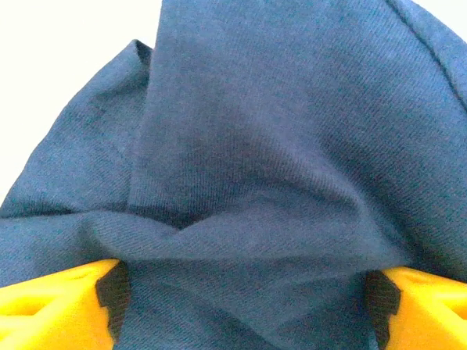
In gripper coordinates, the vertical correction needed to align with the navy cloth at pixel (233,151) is 3.8 centimetres up.
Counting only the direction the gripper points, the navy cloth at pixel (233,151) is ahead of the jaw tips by 0.9 centimetres.
